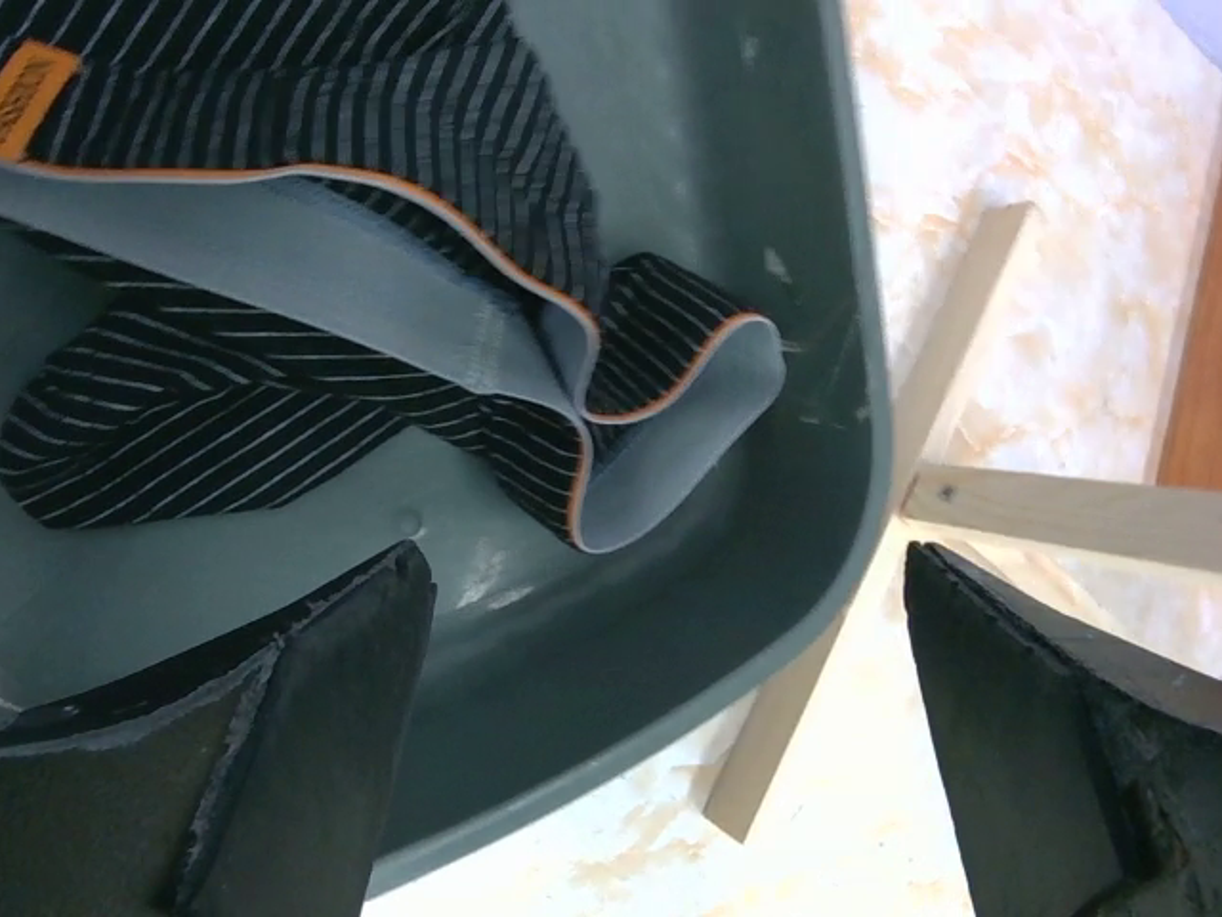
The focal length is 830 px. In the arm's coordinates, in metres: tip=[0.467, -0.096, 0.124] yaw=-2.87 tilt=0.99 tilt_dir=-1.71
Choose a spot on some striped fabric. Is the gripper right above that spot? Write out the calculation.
Striped fabric: at (205, 405)
Spot straight below the gripper: (478, 527)
Offset right in the image ~ -0.070 m
Offset up in the image ~ 0.031 m
Image right, in the arm's axes = (cos(yaw), sin(yaw)) = (cos(-2.87), sin(-2.87)) = (-0.963, -0.268)
Image up, in the arm's axes = (-sin(yaw), cos(yaw)) = (0.268, -0.963)
Move = offset right * image right + offset up * image up = -0.070 * (-0.963, -0.268) + 0.031 * (0.268, -0.963) = (0.076, -0.011) m
Goal = tip + move = (0.467, -0.096) + (0.076, -0.011) = (0.543, -0.107) m
Length of the move = sqrt(0.076**2 + (-0.011)**2) = 0.077 m
Lined up (within 0.02 m)? 0.077 >= 0.02, so no
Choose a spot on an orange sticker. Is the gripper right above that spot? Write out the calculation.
Orange sticker: at (8, 113)
Spot straight below the gripper: (478, 527)
Offset right in the image ~ -0.103 m
Offset up in the image ~ 0.085 m
Image right, in the arm's axes = (cos(yaw), sin(yaw)) = (cos(-2.87), sin(-2.87)) = (-0.963, -0.268)
Image up, in the arm's axes = (-sin(yaw), cos(yaw)) = (0.268, -0.963)
Move = offset right * image right + offset up * image up = -0.103 * (-0.963, -0.268) + 0.085 * (0.268, -0.963) = (0.122, -0.054) m
Goal = tip + move = (0.467, -0.096) + (0.122, -0.054) = (0.589, -0.150) m
Length of the move = sqrt(0.122**2 + (-0.054)**2) = 0.133 m
Lined up (within 0.02 m)? 0.133 >= 0.02, so no
